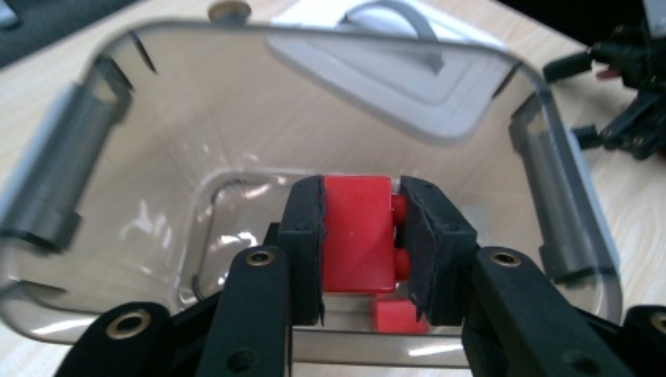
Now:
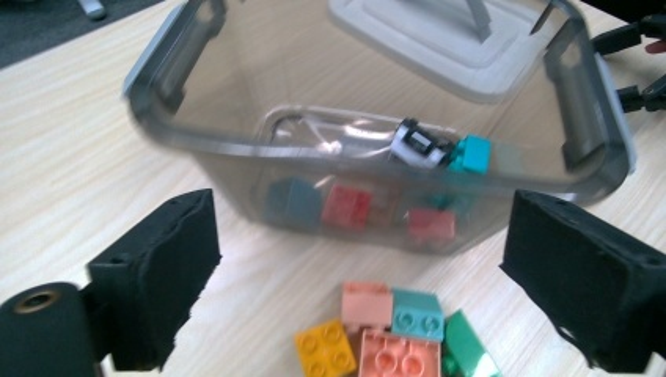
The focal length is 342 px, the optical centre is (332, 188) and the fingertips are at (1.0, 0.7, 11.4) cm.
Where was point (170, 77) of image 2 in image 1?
[56, 204]
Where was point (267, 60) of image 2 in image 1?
[193, 115]
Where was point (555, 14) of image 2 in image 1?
[519, 82]
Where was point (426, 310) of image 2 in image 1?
out of view
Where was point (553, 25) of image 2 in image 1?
[518, 94]
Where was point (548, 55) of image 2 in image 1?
[514, 126]
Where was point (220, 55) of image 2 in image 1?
[131, 129]
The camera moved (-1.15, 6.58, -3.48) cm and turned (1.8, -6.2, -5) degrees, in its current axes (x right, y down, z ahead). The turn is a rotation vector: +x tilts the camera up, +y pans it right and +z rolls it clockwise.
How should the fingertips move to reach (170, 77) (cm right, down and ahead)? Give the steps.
Match in image 1: (56, 204)
Lens distortion: small
Without the rotation = (56, 204) rotated by (-1.8, 6.2, 5) degrees = (111, 192)
Parallax in y = 192 - 77 = 115 px
Pixels from centre = 192 - 188 = 4 px
Depth = (focal length * move down - pixels from centre * move ahead) / parallax = (342 * 6.58 - 4 * (-3.48)) / 115 = (2250.36 - (-13.92)) / 115 = 2264.28 / 115 = 19.7 cm
Right of the camera = (x - centre x) * depth / focal length = (170 - 332) * 19.7 / 342 = -9.3 cm
Down from the camera = (y - centre y) * depth / focal length = (77 - 188) * 19.7 / 342 = -6.4 cm
From the fingertips = (right, down, depth) - fingertips = (-9.3, -6.4, 19.7) - (1.0, 0.7, 11.4) = (-10.3, -7.1, 8.3) cm
Between the fingers? no
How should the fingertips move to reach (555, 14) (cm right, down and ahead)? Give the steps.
Match in image 1: (519, 82)
Lens distortion: small
Without the rotation = (519, 82) rotated by (-1.8, 6.2, 5) degrees = (577, 106)
Parallax in y = 106 - 14 = 92 px
Pixels from centre = 106 - 188 = -82 px
Depth = (focal length * move down - pixels from centre * move ahead) / parallax = (342 * 6.58 - (-82) * (-3.48)) / 92 = (2250.36 - 285.36) / 92 = 1965 / 92 = 21.4 cm
Right of the camera: about 14.1 cm
Down from the camera: about -11.1 cm
From the fingertips = (right, down, depth) - fingertips = (14.1, -11.1, 21.4) - (1.0, 0.7, 11.4) = (13.1, -11.8, 10.0) cm
Between the fingers? no
